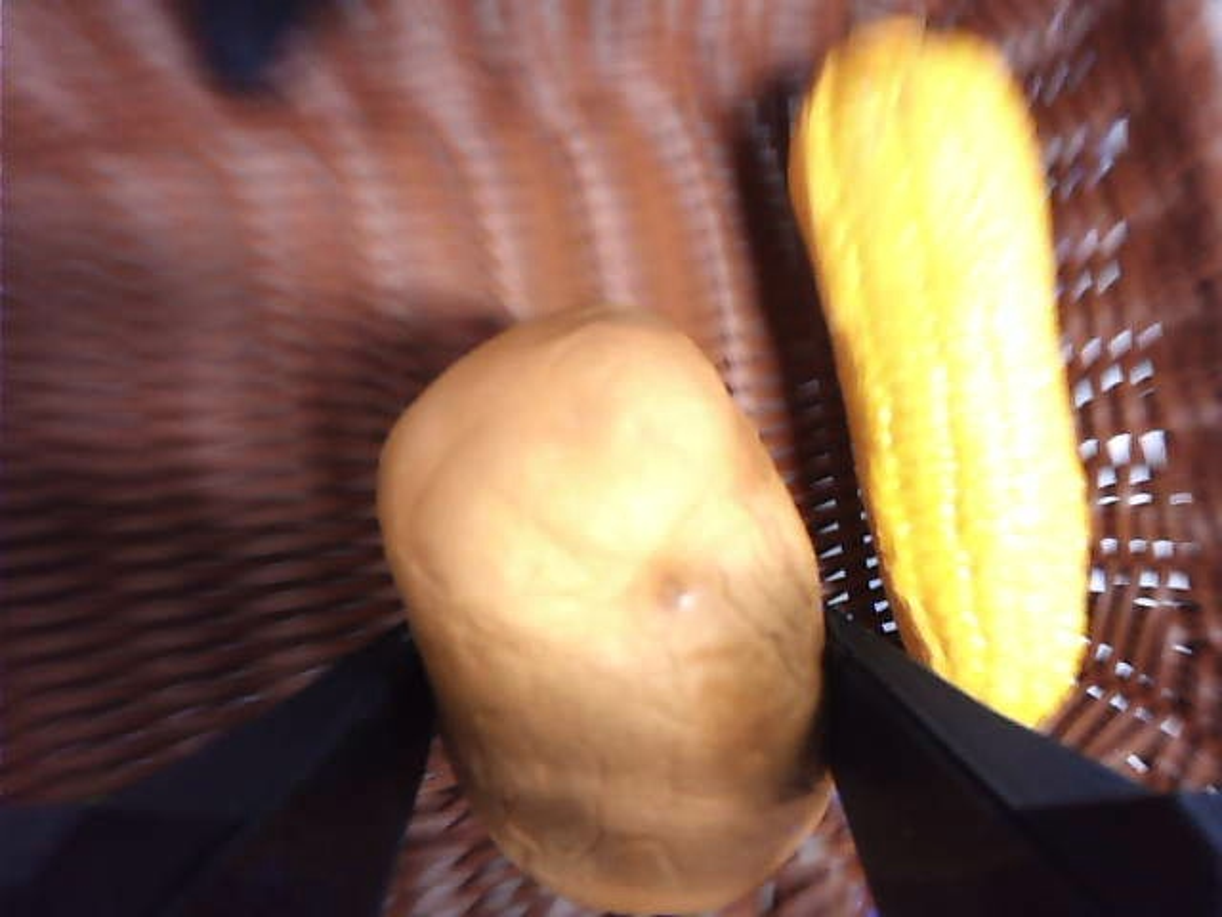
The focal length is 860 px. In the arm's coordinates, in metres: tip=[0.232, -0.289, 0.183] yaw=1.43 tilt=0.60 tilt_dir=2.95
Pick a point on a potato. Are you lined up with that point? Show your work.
Potato: at (600, 553)
Where the gripper would land, going straight down: (624, 635)
Gap right in the picture ≈ -0.004 m
Gap up in the picture ≈ 0.007 m
Picture right, in the arm's axes = (cos(yaw), sin(yaw)) = (cos(1.43), sin(1.43)) = (0.140, 0.990)
Picture up, in the arm's axes = (-sin(yaw), cos(yaw)) = (-0.990, 0.140)
Move = gap right × picture right + gap up × picture up = -0.004 × (0.140, 0.990) + 0.007 × (-0.990, 0.140) = (-0.007, -0.003) m
Target = tip + move = (0.232, -0.289) + (-0.007, -0.003) = (0.225, -0.292) m
Distance to move = √((-0.007)² + (-0.003)²) = 0.008 m
Lined up (within 0.02 m)? 0.008 < 0.02, so yes
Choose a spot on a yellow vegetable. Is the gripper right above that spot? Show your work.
Yellow vegetable: at (913, 157)
Where the gripper would land, going straight down: (624, 635)
Gap right in the picture ≈ 0.053 m
Gap up in the picture ≈ 0.085 m
Picture right, in the arm's axes = (cos(yaw), sin(yaw)) = (cos(1.43), sin(1.43)) = (0.140, 0.990)
Picture up, in the arm's axes = (-sin(yaw), cos(yaw)) = (-0.990, 0.140)
Move = gap right × picture right + gap up × picture up = 0.053 × (0.140, 0.990) + 0.085 × (-0.990, 0.140) = (-0.077, 0.064) m
Target = tip + move = (0.232, -0.289) + (-0.077, 0.064) = (0.155, -0.225) m
Distance to move = √((-0.077)² + 0.064²) = 0.100 m
Lined up (within 0.02 m)? 0.100 ≥ 0.02, so no
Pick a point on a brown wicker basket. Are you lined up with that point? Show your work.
Brown wicker basket: at (243, 276)
Where the gripper would land, going straight down: (624, 635)
Gap right in the picture ≈ -0.074 m
Gap up in the picture ≈ 0.071 m
Picture right, in the arm's axes = (cos(yaw), sin(yaw)) = (cos(1.43), sin(1.43)) = (0.140, 0.990)
Picture up, in the arm's axes = (-sin(yaw), cos(yaw)) = (-0.990, 0.140)
Move = gap right × picture right + gap up × picture up = -0.074 × (0.140, 0.990) + 0.071 × (-0.990, 0.140) = (-0.081, -0.063) m
Target = tip + move = (0.232, -0.289) + (-0.081, -0.063) = (0.151, -0.352) m
Distance to move = √((-0.081)² + (-0.063)²) = 0.103 m
Lined up (within 0.02 m)? 0.103 ≥ 0.02, so no
